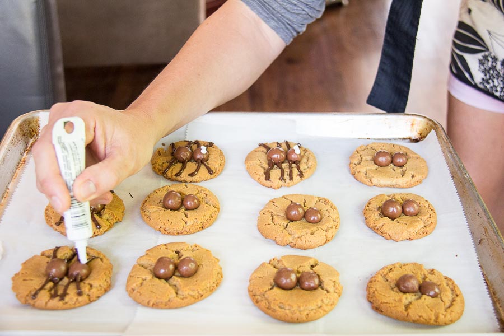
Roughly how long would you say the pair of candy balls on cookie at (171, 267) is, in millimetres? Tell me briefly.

Probably 37 mm.

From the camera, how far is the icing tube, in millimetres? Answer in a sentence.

It's roughly 618 mm from the lens.

